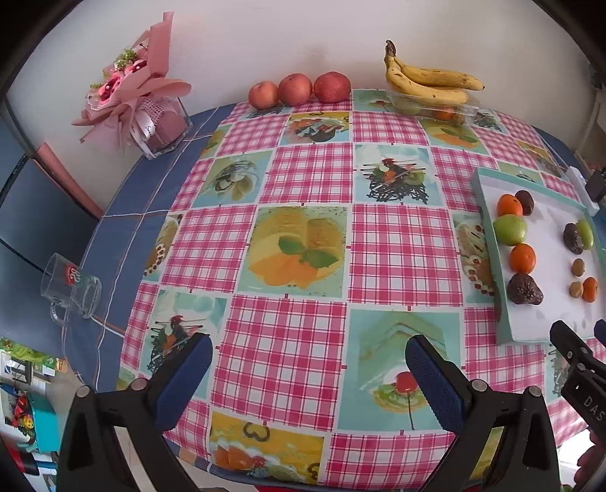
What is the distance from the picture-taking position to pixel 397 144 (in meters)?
0.293

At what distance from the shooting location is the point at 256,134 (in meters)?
0.365

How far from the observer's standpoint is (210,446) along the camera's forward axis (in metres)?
0.165

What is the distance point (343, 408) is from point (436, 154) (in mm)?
346

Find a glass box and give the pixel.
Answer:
[148,102]

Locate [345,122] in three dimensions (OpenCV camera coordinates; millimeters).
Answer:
(67, -247, 340)

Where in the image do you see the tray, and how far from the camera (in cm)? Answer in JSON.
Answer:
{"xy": [492, 257], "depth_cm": 19.0}

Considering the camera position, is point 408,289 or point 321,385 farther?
point 408,289

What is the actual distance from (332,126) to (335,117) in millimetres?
39

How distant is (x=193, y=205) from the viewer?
316mm

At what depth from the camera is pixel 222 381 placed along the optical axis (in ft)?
0.642

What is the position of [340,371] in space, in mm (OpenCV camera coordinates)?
(29, 91, 187)

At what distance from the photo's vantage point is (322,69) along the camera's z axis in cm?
38.2

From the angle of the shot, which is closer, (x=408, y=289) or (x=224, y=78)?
(x=408, y=289)

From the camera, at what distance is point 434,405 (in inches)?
2.78

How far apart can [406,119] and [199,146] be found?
1.336 feet

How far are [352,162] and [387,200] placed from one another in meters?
0.083

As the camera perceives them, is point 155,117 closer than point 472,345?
No

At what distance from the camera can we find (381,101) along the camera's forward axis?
37.3 cm

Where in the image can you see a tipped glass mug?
[72,288]
